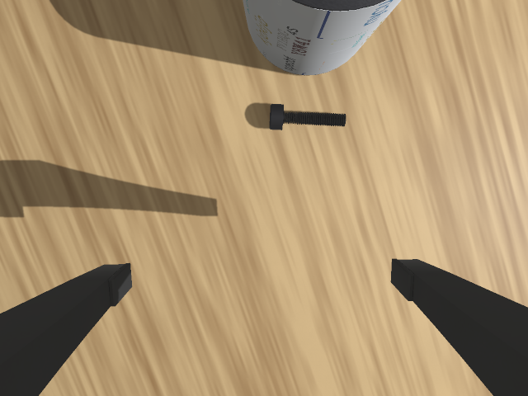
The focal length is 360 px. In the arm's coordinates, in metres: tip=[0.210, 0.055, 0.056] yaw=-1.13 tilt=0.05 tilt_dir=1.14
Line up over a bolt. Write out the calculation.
Bolt: pixel (303, 118)
Spot straight below the gripper: (265, 228)
Error right in the image ≈ 0.024 m
Error up in the image ≈ 0.068 m
Image right, in the arm's axes = (cos(yaw), sin(yaw)) = (cos(-1.13), sin(-1.13)) = (0.427, -0.904)
Image up, in the arm's axes = (-sin(yaw), cos(yaw)) = (0.904, 0.427)
Move = error right * image right + error up * image up = 0.024 * (0.427, -0.904) + 0.068 * (0.904, 0.427) = (0.072, 0.007) m
Target = tip + move = (0.210, 0.055) + (0.072, 0.007) = (0.282, 0.062) m
Distance to move = sqrt(0.072^2 + 0.007^2) = 0.072 m
Lined up before the move (within 0.02 m)? 0.072 >= 0.02, so no
